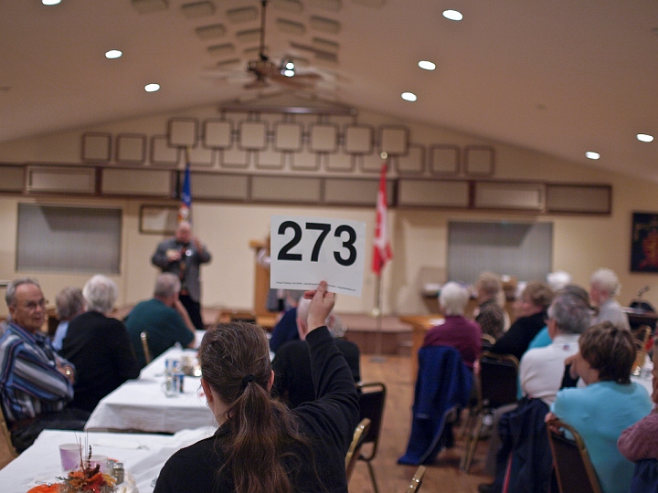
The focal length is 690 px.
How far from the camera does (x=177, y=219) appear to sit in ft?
34.4

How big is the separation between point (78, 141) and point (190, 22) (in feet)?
14.1

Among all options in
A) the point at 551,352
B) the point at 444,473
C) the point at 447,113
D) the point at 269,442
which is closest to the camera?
the point at 269,442

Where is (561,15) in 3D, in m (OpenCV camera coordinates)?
(1.56, -1.55, 4.63)

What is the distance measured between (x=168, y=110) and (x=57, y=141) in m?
1.72

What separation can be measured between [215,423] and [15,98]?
6.57 metres

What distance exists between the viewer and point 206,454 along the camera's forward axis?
4.54 feet

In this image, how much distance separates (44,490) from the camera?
6.18ft

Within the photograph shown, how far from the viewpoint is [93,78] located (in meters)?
7.65

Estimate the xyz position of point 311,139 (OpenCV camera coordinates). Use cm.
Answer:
(-27, -164, 1050)

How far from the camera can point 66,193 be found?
401 inches

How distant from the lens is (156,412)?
324 centimetres

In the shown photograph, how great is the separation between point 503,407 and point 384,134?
650 centimetres

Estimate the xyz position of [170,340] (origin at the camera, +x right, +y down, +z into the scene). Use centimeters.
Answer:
(-111, 66, 482)

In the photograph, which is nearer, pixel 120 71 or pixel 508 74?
pixel 508 74

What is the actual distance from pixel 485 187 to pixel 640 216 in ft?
7.81

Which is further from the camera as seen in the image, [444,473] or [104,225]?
[104,225]

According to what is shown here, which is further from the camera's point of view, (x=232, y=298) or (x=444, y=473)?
(x=232, y=298)

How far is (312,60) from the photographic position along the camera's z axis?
8.70 m

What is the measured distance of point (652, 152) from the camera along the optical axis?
786 centimetres

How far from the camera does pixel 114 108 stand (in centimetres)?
952

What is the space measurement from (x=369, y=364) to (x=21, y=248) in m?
4.39

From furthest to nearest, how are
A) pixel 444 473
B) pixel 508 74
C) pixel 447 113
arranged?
pixel 447 113 → pixel 508 74 → pixel 444 473
